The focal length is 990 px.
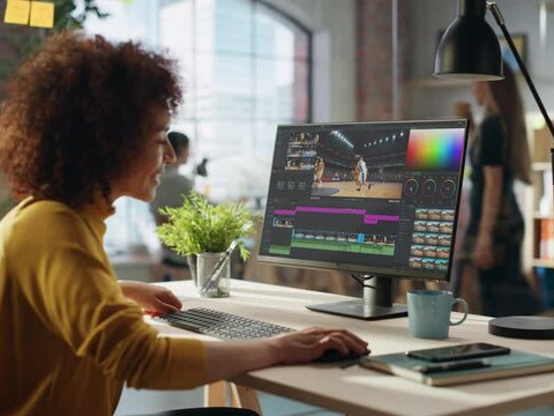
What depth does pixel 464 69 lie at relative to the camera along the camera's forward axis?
2147 mm

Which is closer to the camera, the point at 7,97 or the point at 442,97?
the point at 7,97

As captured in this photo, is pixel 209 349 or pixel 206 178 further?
pixel 206 178

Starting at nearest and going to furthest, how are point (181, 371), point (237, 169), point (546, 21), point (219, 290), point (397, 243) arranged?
point (181, 371)
point (397, 243)
point (219, 290)
point (546, 21)
point (237, 169)

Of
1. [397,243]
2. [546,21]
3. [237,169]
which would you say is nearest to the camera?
[397,243]

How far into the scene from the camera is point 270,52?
13.8 feet

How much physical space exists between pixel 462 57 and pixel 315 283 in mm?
2197

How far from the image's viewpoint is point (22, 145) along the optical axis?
1.75m

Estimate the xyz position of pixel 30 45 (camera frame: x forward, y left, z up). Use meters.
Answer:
(3.77, 0.93, 0.61)

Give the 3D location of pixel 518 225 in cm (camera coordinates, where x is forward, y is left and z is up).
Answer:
(376, -93, -7)

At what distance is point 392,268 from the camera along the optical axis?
7.27 ft

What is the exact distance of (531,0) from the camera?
140 inches

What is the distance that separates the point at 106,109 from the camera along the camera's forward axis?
1.70 metres

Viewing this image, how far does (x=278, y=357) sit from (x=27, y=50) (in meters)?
2.40

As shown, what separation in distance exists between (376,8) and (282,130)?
69.9 inches

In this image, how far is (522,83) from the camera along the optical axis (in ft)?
12.1

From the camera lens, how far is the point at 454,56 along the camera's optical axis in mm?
2160

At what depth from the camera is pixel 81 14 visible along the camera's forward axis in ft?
12.6

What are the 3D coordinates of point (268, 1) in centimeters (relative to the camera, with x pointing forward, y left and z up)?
(418, 4, 87)

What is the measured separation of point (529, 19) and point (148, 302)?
6.44 feet

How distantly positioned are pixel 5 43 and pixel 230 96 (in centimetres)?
92

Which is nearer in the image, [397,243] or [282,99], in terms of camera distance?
[397,243]

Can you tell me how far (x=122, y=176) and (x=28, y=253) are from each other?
0.23 m
